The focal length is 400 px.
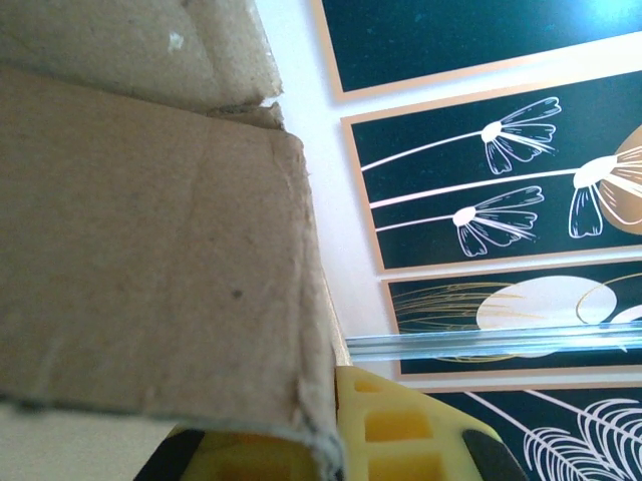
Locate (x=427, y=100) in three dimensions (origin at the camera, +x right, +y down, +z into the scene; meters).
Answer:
(0.125, -0.163, 0.453)

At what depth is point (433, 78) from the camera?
1.419ft

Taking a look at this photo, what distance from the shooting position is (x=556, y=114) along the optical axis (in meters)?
0.46

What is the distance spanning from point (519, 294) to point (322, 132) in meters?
0.50

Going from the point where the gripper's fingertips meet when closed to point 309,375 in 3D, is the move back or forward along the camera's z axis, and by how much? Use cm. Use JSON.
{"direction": "back", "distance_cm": 2.7}

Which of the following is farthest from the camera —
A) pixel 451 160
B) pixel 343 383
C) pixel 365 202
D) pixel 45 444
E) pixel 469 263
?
pixel 469 263

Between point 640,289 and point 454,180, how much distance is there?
0.46 metres

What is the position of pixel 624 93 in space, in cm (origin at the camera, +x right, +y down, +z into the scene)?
(33.5, -16.4, 43.1)

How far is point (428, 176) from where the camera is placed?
0.54 meters

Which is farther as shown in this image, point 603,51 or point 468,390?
point 468,390

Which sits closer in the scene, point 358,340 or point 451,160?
point 451,160

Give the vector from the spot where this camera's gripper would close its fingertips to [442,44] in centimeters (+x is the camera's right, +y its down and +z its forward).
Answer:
(12.6, -23.8, 31.0)

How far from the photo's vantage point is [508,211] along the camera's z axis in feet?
1.90

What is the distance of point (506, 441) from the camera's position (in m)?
0.75

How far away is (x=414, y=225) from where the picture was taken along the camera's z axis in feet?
2.02

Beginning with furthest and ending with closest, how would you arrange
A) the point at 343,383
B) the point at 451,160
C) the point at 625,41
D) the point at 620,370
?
the point at 620,370 → the point at 451,160 → the point at 625,41 → the point at 343,383

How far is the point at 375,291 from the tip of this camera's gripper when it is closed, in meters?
0.68

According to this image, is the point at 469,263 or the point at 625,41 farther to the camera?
the point at 469,263

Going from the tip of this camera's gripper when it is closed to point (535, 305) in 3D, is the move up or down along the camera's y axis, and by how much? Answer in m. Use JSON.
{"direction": "down", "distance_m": 0.087}

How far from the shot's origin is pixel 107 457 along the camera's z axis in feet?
0.70

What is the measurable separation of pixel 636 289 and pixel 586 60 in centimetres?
49.8

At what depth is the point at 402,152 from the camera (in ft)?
1.68

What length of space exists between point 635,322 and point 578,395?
188 millimetres

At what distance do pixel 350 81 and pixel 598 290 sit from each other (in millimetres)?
608

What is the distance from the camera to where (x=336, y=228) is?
2.069 ft

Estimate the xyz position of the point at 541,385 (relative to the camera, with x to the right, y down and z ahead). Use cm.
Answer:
(44.8, 28.8, 79.2)

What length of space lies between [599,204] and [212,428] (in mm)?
650
